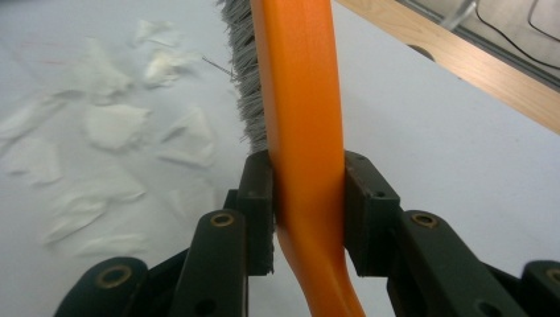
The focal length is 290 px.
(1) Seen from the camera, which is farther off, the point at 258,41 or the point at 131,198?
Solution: The point at 131,198
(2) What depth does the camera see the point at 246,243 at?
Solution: 64 mm
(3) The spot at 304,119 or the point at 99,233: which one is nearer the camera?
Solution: The spot at 304,119
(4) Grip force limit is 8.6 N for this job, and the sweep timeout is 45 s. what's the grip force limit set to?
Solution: 8.6 N
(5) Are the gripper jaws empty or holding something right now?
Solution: Holding a brush
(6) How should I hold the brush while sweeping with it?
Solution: Keep a firm grip on its hard body and leave the bristles free to touch the table.
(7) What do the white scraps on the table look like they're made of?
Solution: They look like crumpled, torn tissue or thin paper.
